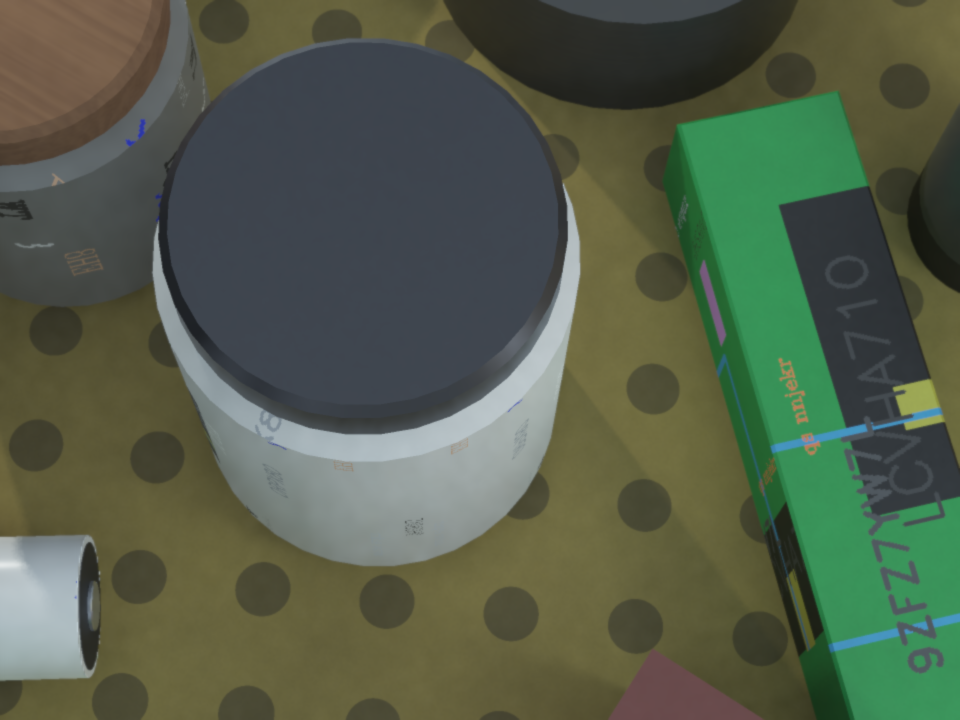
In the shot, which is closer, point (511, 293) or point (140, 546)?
point (511, 293)

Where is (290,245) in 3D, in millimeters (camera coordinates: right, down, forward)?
(-36, -22, 390)

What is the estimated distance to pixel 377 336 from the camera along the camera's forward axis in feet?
1.262

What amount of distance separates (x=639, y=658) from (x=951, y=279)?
12.5cm

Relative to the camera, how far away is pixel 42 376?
19.95 inches

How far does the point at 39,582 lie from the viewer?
1.500 feet

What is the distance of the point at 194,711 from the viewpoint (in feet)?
1.579

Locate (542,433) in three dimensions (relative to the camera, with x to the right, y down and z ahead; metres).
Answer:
(0.014, 0.017, 0.461)

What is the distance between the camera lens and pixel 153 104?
442 mm

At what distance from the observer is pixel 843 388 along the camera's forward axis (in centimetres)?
47.1

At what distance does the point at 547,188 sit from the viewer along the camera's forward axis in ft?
1.296

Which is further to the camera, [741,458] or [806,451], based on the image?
[741,458]

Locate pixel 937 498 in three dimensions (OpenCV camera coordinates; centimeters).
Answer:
(10.4, 3.2, 46.3)

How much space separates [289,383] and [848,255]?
6.35 inches

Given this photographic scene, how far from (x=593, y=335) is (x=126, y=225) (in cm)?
12.1

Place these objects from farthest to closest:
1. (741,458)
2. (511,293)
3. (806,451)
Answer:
1. (741,458)
2. (806,451)
3. (511,293)

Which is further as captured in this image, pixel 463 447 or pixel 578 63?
pixel 578 63

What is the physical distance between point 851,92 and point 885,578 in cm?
14.3

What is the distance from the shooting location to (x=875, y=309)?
47.8 centimetres

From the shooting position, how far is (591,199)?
0.524 metres

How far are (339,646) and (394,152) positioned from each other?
5.61 inches

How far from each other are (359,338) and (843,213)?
0.498 feet

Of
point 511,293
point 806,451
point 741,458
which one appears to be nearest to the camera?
point 511,293
